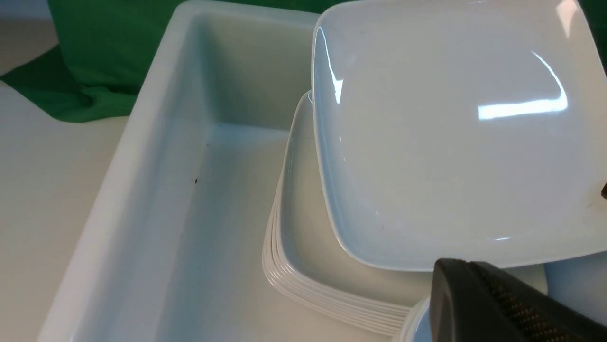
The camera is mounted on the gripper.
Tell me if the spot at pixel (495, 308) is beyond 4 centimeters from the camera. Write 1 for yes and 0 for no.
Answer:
1
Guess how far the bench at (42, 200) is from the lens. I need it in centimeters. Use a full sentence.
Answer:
Looking through the camera, the bench at (42, 200) is about 44.7 centimeters away.
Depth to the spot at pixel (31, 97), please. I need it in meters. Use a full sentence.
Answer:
From where the picture was taken, the spot at pixel (31, 97) is about 0.530 meters away.
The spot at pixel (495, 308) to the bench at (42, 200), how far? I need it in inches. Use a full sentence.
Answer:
Taking depth into account, the spot at pixel (495, 308) and the bench at (42, 200) are 18.7 inches apart.
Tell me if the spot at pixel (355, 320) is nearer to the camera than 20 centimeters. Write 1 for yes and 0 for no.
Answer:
0
